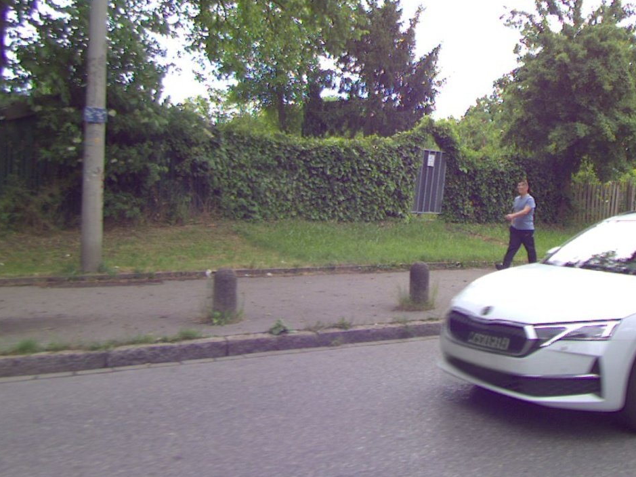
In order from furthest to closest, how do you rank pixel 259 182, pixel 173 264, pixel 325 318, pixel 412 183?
1. pixel 412 183
2. pixel 259 182
3. pixel 173 264
4. pixel 325 318

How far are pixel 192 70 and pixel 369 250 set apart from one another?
10282mm

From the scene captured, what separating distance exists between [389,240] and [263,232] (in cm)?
258

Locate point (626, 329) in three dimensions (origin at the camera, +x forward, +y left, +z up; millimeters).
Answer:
(4674, -2248, -641)

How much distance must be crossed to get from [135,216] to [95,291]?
4657mm

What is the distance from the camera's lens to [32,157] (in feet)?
40.9

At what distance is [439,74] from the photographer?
112 feet

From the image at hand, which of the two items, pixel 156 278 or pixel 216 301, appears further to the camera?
pixel 156 278

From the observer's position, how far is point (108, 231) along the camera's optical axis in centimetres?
1281

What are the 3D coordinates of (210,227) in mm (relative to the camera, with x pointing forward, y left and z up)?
(13884, 2131, 233)

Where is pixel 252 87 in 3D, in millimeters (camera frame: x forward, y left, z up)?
(35651, 3371, 7717)

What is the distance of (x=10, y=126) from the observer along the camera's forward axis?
12148 millimetres

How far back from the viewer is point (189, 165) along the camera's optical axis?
14.2 m

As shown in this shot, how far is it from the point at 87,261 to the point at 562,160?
15444mm

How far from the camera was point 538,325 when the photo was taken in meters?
5.17

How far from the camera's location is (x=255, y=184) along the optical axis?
15.2 metres

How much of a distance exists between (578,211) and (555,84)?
4459 millimetres

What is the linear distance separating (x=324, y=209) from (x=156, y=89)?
16.9ft

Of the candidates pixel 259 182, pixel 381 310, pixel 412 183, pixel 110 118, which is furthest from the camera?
pixel 412 183

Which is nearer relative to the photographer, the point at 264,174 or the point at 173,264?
the point at 173,264

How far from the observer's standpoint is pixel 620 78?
18.6 metres

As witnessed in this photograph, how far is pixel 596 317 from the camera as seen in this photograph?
4786 mm

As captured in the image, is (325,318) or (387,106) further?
(387,106)
